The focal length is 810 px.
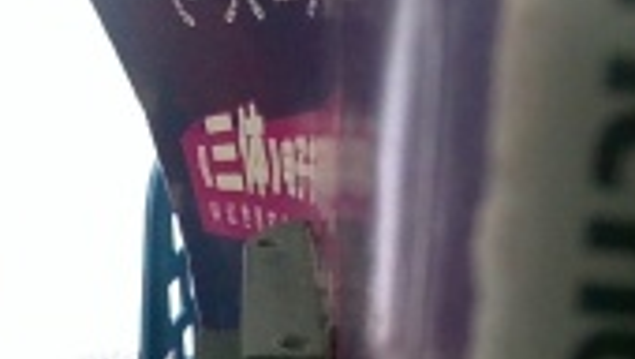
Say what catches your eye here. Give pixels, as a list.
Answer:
- book (580,259)

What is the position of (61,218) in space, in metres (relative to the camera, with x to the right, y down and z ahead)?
(-0.561, 0.087, 1.752)

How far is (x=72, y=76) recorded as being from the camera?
1.666 meters

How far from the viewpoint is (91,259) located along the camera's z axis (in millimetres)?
1768

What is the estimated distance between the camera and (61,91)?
167.6 centimetres

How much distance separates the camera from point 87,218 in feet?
5.724

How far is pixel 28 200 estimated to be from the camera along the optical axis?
1.749 metres

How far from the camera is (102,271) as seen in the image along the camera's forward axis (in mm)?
1772

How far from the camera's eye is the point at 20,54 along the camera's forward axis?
1665 mm

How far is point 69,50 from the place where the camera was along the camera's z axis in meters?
1.651
